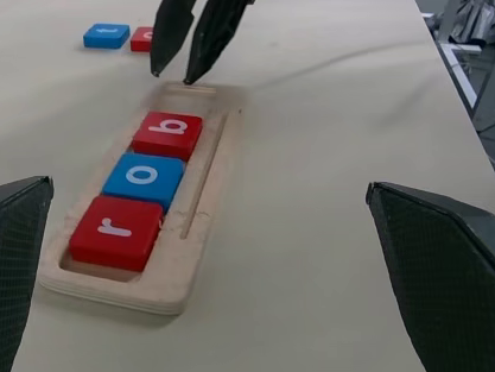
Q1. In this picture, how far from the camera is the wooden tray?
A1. 226 millimetres.

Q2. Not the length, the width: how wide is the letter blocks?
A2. 33 millimetres.

